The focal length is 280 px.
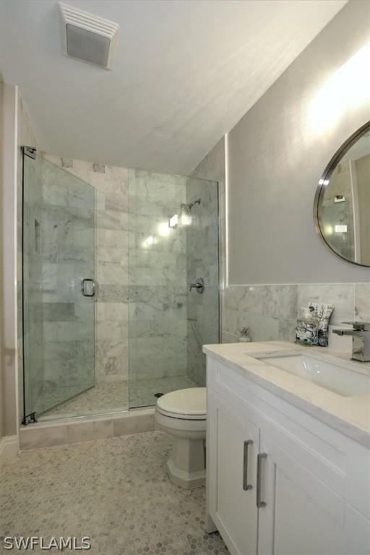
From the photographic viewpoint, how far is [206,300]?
2535mm

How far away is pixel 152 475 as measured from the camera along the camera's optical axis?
5.39 feet

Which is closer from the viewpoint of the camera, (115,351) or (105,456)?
(105,456)

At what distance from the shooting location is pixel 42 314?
255cm

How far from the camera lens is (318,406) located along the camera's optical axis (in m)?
0.62

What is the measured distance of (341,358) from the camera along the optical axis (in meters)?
1.08

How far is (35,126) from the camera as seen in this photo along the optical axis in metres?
2.33

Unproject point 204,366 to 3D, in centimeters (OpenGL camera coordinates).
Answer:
(17, -77, -239)

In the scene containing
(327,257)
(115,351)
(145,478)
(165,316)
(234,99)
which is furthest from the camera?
(115,351)

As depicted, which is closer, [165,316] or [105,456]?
[105,456]

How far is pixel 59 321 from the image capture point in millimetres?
2666

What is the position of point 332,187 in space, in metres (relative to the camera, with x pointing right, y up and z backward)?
(0.71, 0.44, -1.34)

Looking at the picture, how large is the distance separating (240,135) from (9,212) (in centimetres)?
178

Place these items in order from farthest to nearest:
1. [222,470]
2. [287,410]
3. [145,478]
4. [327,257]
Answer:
[145,478] > [327,257] > [222,470] > [287,410]

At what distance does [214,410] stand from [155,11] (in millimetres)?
1902

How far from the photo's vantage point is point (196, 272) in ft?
8.42

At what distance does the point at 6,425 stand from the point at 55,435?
0.33 metres

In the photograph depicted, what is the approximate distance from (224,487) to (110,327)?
7.33ft

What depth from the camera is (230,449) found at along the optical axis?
104cm

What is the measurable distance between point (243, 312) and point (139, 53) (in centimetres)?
178

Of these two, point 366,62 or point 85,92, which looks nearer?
point 366,62

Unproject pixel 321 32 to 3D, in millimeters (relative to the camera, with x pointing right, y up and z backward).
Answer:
(695, 1241, -1396)

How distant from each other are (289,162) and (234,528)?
1.77 metres
